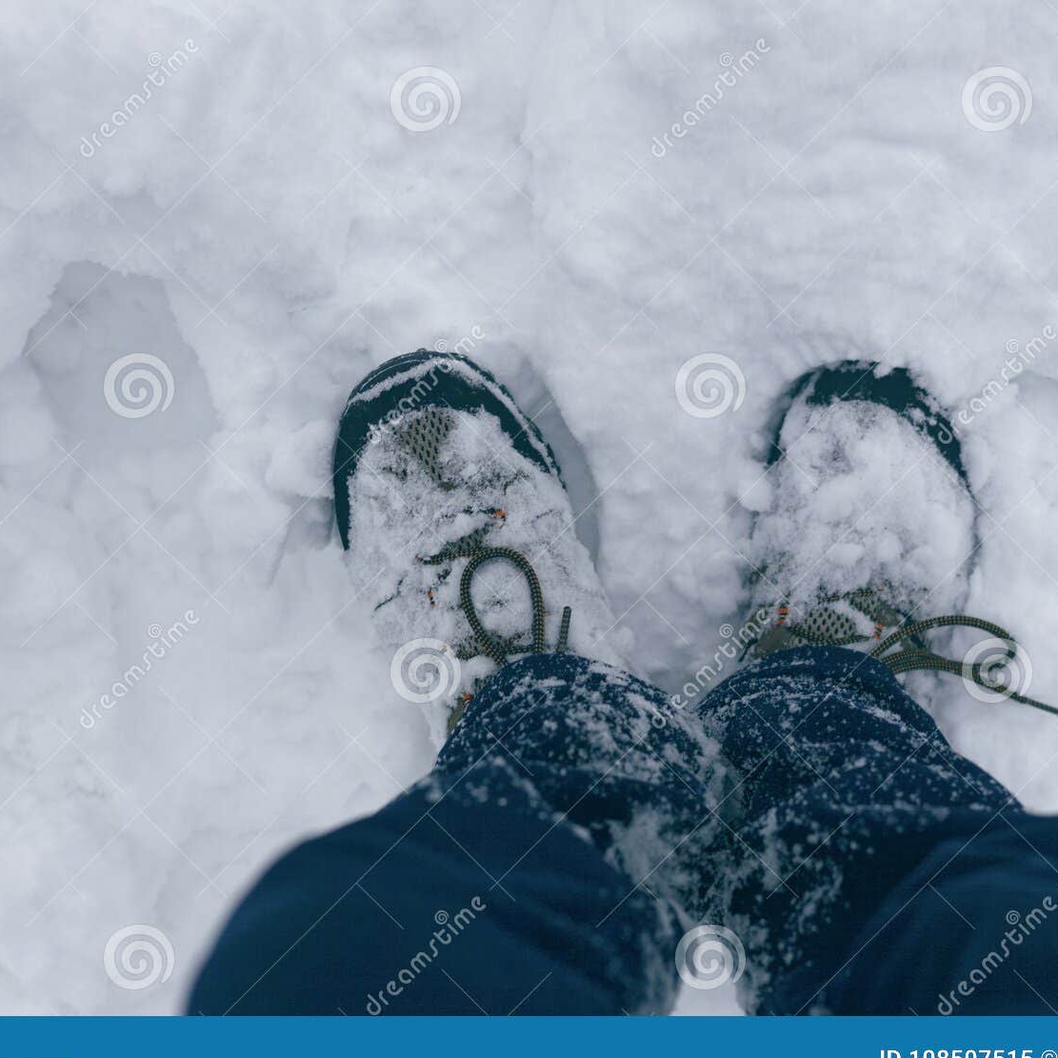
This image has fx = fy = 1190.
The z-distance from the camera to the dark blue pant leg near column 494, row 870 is 399 millimeters.
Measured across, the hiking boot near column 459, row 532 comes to 122 millimeters.
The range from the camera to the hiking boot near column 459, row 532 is 637 millimeters.
